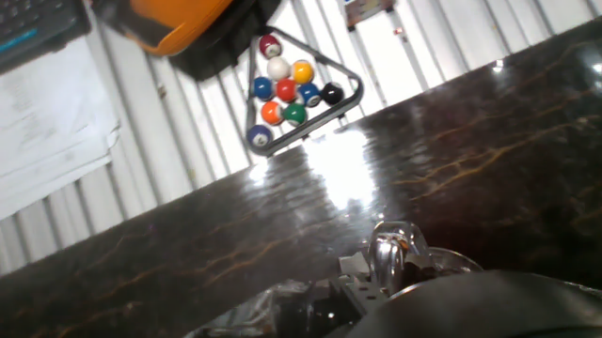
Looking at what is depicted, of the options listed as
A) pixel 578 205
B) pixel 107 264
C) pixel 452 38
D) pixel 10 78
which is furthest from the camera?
pixel 10 78

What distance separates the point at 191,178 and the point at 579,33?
437mm

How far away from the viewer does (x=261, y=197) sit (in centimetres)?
46.9

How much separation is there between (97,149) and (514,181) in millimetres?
463

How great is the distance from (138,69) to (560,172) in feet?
1.556

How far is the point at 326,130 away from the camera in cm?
46.6

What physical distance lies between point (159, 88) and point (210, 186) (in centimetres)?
13.4

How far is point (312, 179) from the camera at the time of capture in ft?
1.515

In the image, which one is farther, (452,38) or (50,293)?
(50,293)

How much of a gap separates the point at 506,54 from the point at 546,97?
0.193 feet

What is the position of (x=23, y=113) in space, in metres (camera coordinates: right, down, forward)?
(-0.346, -0.072, 0.522)

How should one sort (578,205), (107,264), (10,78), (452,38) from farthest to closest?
(10,78), (107,264), (452,38), (578,205)

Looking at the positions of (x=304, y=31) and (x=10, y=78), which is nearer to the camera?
(x=304, y=31)

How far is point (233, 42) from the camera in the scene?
49.3 cm

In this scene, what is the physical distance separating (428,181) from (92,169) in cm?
38.5

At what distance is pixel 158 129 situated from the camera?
1.638 feet

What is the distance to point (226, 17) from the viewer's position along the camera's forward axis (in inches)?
16.48

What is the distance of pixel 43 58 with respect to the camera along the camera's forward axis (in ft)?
1.721

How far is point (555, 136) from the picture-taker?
0.426m

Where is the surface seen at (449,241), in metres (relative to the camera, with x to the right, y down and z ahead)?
(0.145, 0.071, 0.435)

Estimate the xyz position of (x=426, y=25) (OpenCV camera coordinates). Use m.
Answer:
(0.128, -0.157, 0.458)

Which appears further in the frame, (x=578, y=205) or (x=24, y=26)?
(x=24, y=26)

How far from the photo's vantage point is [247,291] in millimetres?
464
